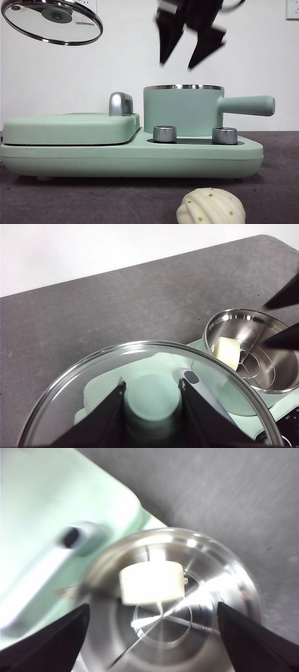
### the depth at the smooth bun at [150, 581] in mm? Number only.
183

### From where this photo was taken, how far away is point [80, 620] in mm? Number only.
107

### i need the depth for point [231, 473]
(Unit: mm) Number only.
346

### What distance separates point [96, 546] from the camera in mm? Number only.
221

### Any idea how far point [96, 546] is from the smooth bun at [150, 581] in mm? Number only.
77

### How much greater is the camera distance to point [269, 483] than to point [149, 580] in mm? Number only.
160

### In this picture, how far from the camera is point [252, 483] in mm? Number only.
343

